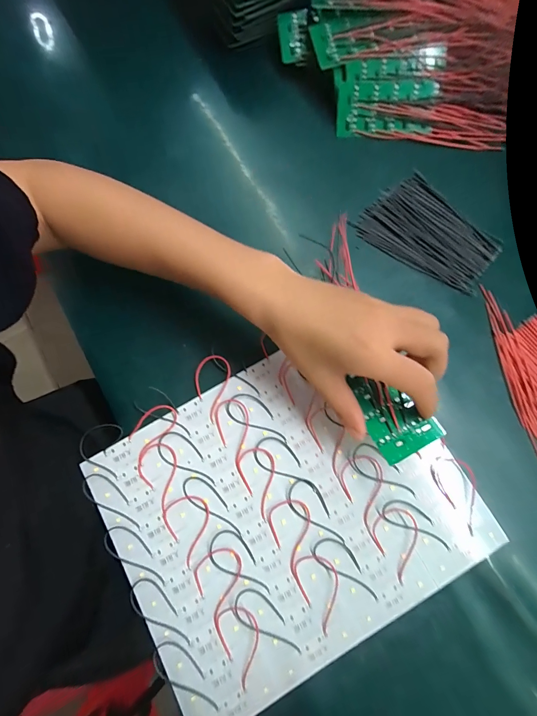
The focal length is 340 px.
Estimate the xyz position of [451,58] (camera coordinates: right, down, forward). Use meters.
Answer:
(0.185, -0.302, 0.339)

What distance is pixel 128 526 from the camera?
0.914 feet

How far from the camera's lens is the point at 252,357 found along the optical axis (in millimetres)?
313

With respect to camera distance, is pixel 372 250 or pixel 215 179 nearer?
pixel 372 250

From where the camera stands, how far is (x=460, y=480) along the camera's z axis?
0.281 m

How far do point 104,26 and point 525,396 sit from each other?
0.695 m

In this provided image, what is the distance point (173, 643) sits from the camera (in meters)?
0.257

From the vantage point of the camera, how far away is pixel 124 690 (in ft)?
2.446

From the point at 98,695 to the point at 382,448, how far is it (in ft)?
3.083

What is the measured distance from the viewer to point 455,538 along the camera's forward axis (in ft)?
0.893

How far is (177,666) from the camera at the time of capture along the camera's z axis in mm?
252

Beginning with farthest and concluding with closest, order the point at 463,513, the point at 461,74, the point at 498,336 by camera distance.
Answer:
the point at 461,74 → the point at 498,336 → the point at 463,513

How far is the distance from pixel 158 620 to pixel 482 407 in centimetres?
32.3

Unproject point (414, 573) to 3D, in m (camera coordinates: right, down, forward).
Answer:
(0.115, 0.170, 0.266)

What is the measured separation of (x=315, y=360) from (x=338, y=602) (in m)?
0.194

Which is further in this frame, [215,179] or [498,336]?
[215,179]

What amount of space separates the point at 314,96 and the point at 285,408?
0.338m

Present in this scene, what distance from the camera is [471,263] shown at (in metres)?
0.318

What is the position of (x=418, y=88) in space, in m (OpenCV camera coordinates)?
(0.153, -0.275, 0.343)

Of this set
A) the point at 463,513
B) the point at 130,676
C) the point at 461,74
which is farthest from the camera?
the point at 130,676

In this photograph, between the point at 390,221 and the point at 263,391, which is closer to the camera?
the point at 263,391

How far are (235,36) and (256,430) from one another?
42.7cm

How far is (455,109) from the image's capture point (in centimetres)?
34.8
